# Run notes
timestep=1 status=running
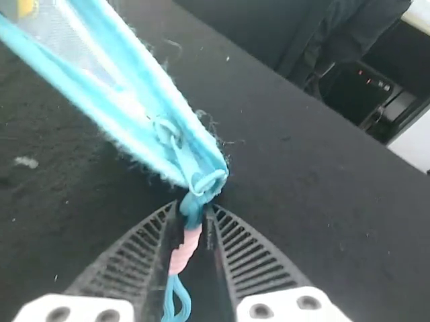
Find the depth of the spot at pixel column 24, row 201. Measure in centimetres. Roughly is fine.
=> 21 centimeters
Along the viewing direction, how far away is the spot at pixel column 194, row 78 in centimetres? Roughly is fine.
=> 36 centimeters
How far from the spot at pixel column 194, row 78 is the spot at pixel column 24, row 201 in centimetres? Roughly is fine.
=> 22 centimeters
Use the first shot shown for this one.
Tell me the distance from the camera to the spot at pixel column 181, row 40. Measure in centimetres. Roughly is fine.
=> 40 centimeters
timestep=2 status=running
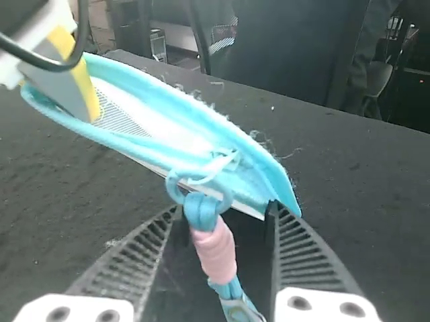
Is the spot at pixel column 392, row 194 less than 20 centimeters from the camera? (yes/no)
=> no
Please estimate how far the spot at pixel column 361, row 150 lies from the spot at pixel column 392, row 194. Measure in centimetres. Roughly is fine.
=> 7 centimeters
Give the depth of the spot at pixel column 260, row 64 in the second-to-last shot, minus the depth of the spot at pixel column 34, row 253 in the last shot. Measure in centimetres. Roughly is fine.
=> 17 centimeters
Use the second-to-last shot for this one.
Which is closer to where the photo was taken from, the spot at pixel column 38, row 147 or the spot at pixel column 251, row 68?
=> the spot at pixel column 38, row 147
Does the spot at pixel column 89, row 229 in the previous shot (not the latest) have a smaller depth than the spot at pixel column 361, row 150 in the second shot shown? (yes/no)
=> yes
